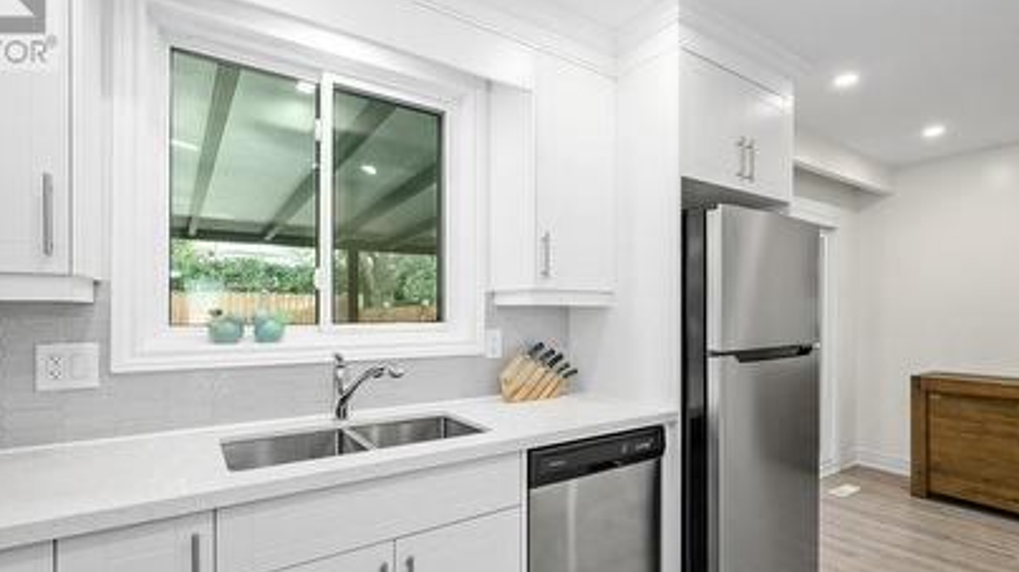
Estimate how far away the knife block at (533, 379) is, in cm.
232.0
